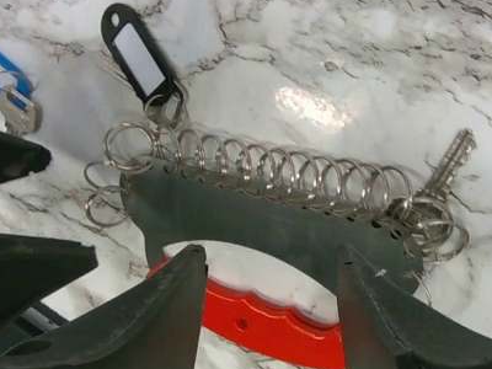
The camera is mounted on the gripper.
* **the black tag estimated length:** 5 centimetres
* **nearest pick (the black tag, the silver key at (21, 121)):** the black tag
